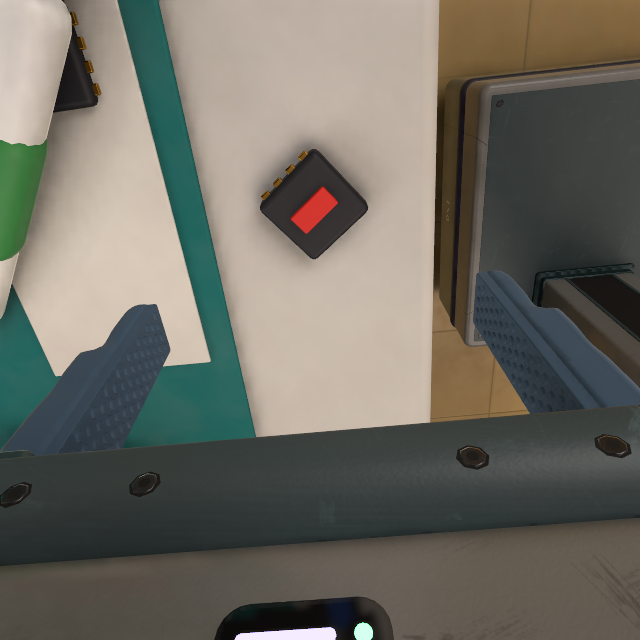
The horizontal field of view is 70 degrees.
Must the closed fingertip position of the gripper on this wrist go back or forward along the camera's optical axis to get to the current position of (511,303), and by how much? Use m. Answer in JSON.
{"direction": "back", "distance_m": 0.028}

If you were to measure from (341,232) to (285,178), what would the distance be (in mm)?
47

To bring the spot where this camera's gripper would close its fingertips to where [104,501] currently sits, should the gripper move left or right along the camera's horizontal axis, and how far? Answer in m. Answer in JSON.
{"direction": "left", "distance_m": 0.031}

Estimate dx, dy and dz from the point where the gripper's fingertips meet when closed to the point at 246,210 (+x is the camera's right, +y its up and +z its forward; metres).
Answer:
(-0.047, 0.068, 0.133)

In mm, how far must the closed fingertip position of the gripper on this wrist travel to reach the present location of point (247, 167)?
157

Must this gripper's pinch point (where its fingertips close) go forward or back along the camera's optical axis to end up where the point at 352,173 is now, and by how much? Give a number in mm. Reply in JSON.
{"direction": "forward", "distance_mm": 122}

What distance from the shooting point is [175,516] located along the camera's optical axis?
2.56 inches

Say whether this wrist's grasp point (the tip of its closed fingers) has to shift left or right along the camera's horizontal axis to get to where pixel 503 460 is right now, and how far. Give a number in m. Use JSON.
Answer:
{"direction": "right", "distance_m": 0.028}

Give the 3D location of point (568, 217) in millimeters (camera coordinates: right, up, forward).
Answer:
(442, 182, 814)

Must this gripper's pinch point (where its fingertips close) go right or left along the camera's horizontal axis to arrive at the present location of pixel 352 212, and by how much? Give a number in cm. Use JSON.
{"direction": "right", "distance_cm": 2.1}

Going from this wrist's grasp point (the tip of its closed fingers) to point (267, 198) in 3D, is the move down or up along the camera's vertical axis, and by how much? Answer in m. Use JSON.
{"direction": "up", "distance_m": 0.071}

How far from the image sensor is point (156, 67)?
251mm

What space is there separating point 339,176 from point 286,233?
0.156 ft

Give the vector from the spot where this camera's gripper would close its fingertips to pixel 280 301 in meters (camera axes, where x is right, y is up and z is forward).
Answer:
(-0.027, 0.011, 0.165)

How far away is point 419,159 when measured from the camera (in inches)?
11.12

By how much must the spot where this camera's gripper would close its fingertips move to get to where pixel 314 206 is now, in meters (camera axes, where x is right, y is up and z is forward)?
(-0.002, 0.066, 0.113)

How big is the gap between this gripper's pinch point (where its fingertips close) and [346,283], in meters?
0.161

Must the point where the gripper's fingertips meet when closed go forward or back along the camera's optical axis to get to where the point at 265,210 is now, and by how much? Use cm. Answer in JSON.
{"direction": "forward", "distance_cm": 11.7}

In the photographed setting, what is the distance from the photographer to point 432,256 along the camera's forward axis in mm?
319
